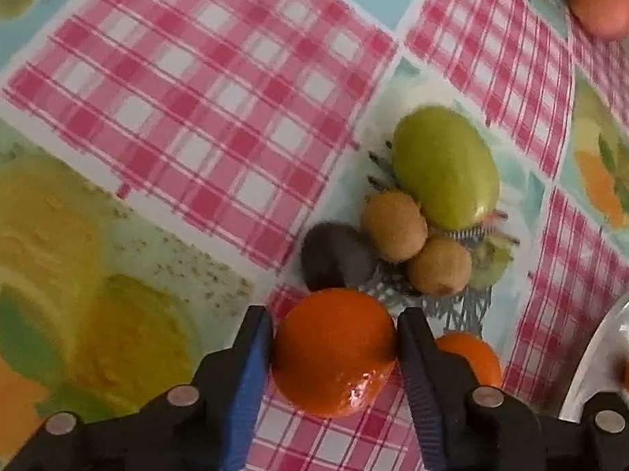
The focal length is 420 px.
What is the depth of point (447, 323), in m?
0.173
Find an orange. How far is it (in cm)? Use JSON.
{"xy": [335, 344], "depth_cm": 10.5}
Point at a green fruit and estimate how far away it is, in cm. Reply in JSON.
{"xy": [445, 166], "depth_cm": 14.7}
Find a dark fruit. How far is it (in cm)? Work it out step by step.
Position in the image: (339, 255)
Edges: (300, 258), (377, 252)
Size in the image = √((377 − 300)² + (258 − 252)²) = 77 px
Real size ≈ 2.7 cm
Distance from the camera = focal length × real size / size in the image = 420 × 2.7 / 77 = 14.7 cm
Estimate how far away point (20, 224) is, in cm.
10.8
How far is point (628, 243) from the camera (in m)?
0.258
